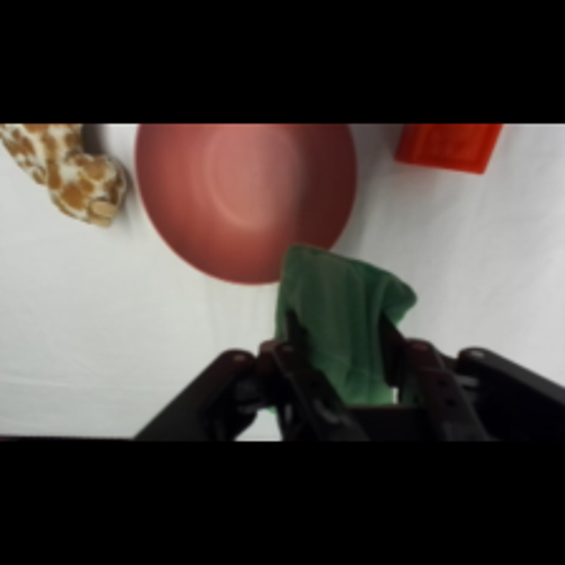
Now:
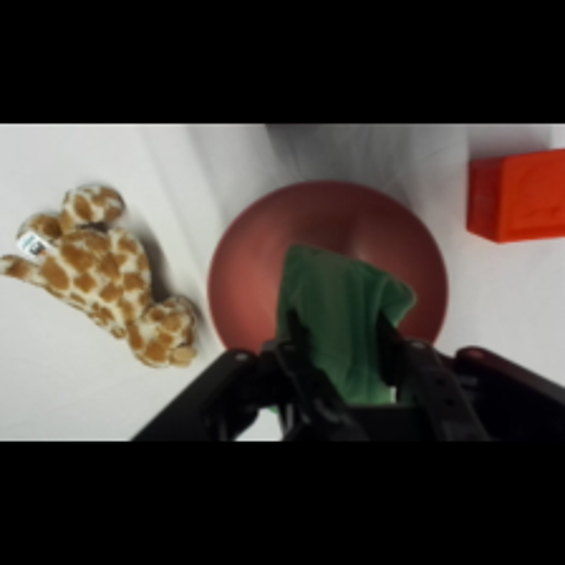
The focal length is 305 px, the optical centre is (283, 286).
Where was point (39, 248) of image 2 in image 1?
out of view
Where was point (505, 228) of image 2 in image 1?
[418, 153]
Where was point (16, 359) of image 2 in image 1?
out of view
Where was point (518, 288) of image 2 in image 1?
[423, 228]
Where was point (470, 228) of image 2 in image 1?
[397, 156]
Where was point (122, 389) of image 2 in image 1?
[39, 248]
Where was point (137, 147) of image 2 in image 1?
out of view
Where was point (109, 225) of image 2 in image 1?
out of view
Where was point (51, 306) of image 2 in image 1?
out of view
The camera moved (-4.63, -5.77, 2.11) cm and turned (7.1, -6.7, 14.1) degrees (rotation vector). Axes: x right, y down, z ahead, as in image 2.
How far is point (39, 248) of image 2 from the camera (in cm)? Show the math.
Match in image 1: out of view, so can't triangulate
Estimated depth ≈ 24.7 cm
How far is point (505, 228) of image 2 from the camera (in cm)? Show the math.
Match in image 1: (418, 153)
Lens distortion: small
Corrected for the turn = (418, 153) rotated by (-7.1, 6.7, -14.1) degrees = (421, 157)
Disparity in x = 421 - 505 = -84 px
Pixels from centre = 421 - 283 = 138 px
Depth = (focal length * move right - pixels from centre * move ahead) / disparity = (305 * (-4.63) - 138 * 2.11) / (-84) = (-1412.15 - 291.18) / (-84) = -1703.33 / (-84) = 20.3 cm
